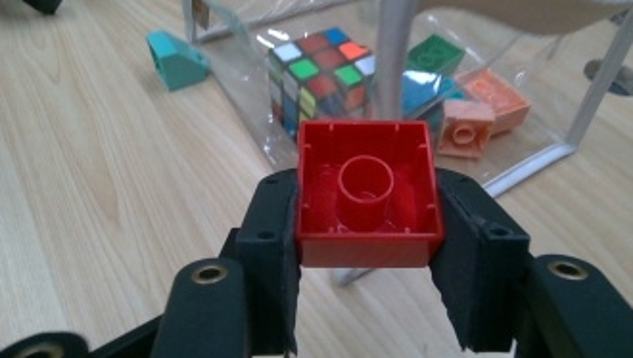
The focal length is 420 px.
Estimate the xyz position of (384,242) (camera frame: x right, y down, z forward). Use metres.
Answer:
(0.013, 0.012, 0.081)

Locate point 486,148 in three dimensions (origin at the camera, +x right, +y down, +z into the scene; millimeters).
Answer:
(120, -22, 291)

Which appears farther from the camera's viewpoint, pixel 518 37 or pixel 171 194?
pixel 518 37

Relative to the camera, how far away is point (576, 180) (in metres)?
0.28

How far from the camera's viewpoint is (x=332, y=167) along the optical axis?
0.10m

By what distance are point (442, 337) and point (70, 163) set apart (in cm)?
24.5

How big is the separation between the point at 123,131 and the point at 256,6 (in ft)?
0.59

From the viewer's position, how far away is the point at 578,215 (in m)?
0.26

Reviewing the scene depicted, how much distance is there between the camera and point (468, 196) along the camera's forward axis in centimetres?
8.0

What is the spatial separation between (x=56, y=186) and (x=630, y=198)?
0.37 metres

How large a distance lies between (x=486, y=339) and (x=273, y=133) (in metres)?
0.23

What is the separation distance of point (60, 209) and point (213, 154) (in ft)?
0.31

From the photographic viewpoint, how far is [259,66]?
0.34m

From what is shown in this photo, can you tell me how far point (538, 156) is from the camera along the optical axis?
28.2 cm

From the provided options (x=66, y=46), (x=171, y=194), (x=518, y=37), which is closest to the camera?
(x=171, y=194)

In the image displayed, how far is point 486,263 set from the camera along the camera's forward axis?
6.7cm

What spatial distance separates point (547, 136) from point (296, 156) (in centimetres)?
18.5

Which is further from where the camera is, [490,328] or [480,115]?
[480,115]

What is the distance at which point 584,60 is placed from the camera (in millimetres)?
363

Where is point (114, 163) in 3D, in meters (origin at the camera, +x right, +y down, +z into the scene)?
(-0.129, -0.010, 0.270)

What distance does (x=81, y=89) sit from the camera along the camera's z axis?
1.021 ft

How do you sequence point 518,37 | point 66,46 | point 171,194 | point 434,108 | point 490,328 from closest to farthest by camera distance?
1. point 490,328
2. point 171,194
3. point 434,108
4. point 66,46
5. point 518,37

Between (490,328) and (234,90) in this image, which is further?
(234,90)
